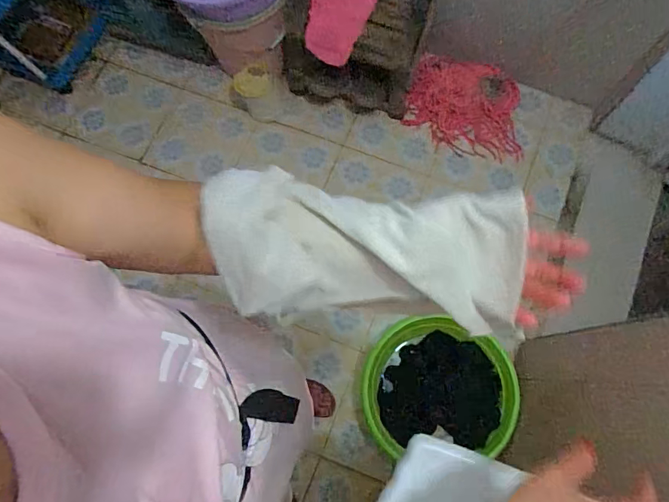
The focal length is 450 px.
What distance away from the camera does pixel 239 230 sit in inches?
15.04

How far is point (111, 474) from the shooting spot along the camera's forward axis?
24.3 centimetres

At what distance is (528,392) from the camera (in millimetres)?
1116

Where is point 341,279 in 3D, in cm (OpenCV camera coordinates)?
(0.7, 2.5, 38.6)

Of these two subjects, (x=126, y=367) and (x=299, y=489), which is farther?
(x=299, y=489)

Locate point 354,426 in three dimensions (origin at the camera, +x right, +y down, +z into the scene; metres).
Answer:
(0.058, 0.493, 1.250)

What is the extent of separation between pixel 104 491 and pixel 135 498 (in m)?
0.029

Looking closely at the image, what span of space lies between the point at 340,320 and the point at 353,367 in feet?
0.460

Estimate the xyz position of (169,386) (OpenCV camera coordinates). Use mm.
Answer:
(-107, 88, 298)

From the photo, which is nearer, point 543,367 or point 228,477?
point 228,477

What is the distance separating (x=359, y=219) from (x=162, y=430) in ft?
0.695

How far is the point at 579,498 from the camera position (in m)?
0.335

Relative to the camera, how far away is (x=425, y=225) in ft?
1.166

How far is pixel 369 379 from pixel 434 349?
0.206 meters

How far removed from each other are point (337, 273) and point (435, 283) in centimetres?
8.6

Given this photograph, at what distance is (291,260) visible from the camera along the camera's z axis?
1.246ft

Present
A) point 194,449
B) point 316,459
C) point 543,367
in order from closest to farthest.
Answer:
point 194,449
point 543,367
point 316,459

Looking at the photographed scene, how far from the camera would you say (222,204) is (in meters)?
0.391

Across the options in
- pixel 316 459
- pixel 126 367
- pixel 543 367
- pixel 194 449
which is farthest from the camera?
pixel 316 459

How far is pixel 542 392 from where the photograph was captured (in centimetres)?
109.5

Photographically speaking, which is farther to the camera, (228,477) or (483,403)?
(483,403)

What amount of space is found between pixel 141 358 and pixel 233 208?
0.156m

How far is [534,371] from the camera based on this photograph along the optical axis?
112.3 centimetres
